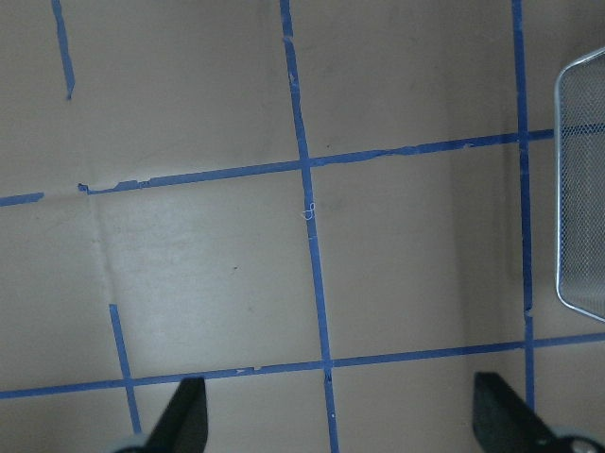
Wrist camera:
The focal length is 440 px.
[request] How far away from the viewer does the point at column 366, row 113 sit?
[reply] The point at column 366, row 113 sits about 473 millimeters away.
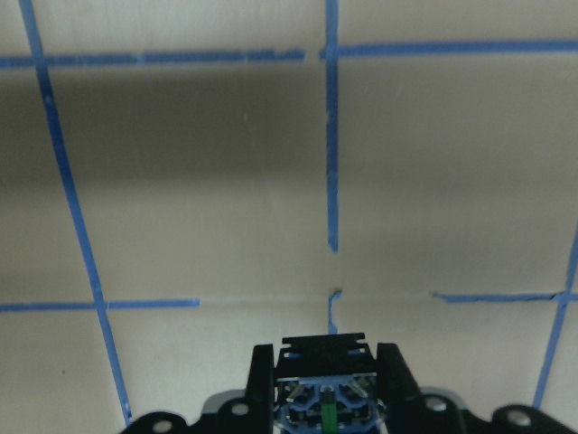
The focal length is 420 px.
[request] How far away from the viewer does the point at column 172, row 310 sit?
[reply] The point at column 172, row 310 sits about 429 millimeters away.
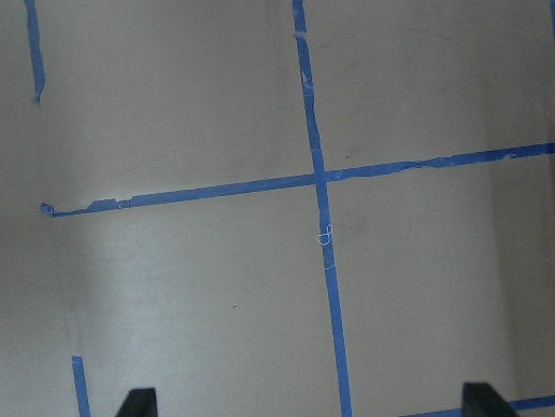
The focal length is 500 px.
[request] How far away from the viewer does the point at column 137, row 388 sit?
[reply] The point at column 137, row 388 sits about 466 millimeters away.
